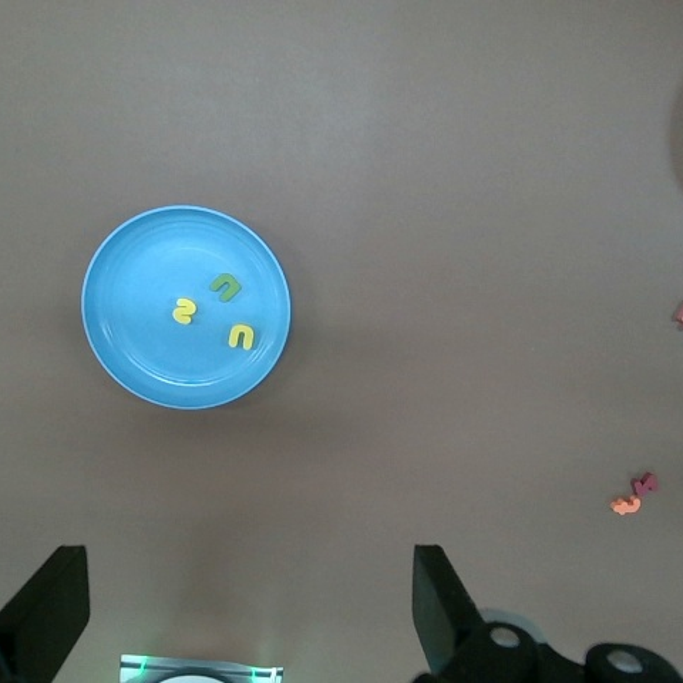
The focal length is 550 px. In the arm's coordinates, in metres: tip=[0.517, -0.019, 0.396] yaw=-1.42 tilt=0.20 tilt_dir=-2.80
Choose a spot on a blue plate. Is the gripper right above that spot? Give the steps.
Blue plate: pixel (187, 290)
Going straight down, the gripper lands at: (260, 296)
Offset right in the picture: about -0.073 m
Offset up in the picture: about 0.008 m
Picture right, in the arm's axes = (cos(yaw), sin(yaw)) = (cos(-1.42), sin(-1.42)) = (0.150, -0.989)
Picture up, in the arm's axes = (-sin(yaw), cos(yaw)) = (0.989, 0.150)
Move = offset right * picture right + offset up * picture up = -0.073 * (0.150, -0.989) + 0.008 * (0.989, 0.150) = (-0.003, 0.073) m
Goal = tip + move = (0.517, -0.019) + (-0.003, 0.073) = (0.514, 0.054) m
Length of the move = sqrt((-0.003)^2 + 0.073^2) = 0.073 m
Lined up (within 0.02 m)? 0.073 >= 0.02, so no
